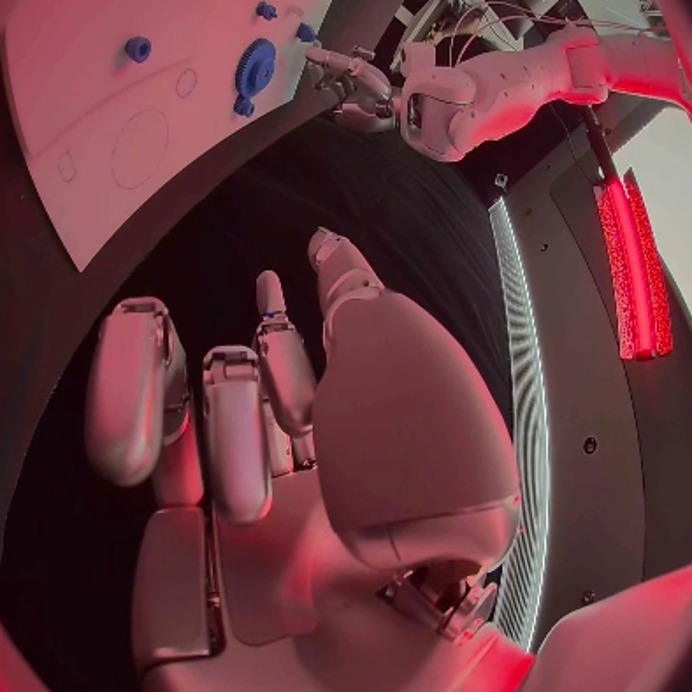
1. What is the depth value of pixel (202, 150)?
~8.2 in
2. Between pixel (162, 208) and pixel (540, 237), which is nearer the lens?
pixel (162, 208)
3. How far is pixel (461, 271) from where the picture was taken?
~53.6 in
